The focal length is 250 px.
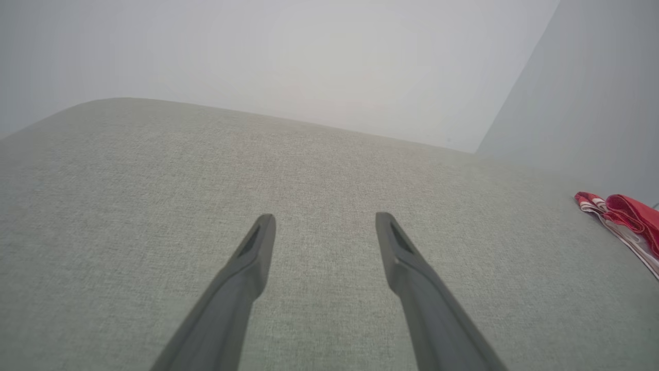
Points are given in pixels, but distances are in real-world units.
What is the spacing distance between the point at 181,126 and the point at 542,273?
47.3 cm

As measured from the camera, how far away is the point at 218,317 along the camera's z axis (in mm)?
61

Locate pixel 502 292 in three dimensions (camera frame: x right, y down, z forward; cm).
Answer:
(15.6, 10.6, 21.7)

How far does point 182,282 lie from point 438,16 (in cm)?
67.7

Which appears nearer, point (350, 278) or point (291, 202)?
point (350, 278)

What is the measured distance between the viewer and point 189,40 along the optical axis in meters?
0.566

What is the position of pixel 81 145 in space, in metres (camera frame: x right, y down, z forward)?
(-0.292, -0.034, 0.290)

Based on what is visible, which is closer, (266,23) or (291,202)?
(291,202)

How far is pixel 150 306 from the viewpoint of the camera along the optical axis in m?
0.162

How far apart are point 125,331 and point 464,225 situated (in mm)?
306

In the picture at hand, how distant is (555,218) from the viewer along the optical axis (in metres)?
0.326

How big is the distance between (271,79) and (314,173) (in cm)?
41.0

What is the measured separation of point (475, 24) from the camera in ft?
1.863

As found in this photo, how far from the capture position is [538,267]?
0.246 m

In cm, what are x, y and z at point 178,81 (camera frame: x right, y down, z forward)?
(-36.3, -22.6, 61.0)

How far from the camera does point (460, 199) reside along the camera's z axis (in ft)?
1.033

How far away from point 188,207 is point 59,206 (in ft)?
0.355

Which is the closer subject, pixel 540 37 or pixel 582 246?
pixel 582 246

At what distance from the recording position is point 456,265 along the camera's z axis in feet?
0.754

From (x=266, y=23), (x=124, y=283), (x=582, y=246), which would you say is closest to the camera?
(x=124, y=283)

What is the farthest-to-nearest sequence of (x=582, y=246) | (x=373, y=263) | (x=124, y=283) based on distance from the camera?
(x=582, y=246)
(x=373, y=263)
(x=124, y=283)

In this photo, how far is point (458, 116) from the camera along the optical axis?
69.2 cm

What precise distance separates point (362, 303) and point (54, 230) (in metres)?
0.250
